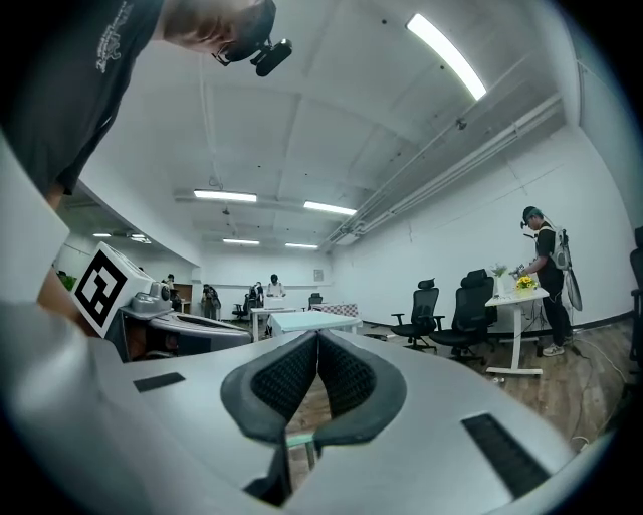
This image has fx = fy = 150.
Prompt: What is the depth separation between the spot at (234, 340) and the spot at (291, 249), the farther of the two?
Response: Around 6.06 meters, I think.

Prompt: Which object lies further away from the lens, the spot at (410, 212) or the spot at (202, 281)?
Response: The spot at (202, 281) is the more distant one.

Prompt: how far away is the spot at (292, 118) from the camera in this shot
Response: About 1.96 meters.

